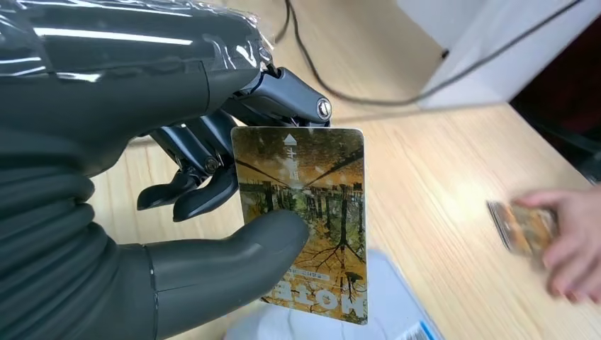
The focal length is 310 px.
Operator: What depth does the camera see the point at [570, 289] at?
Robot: 23.3 centimetres
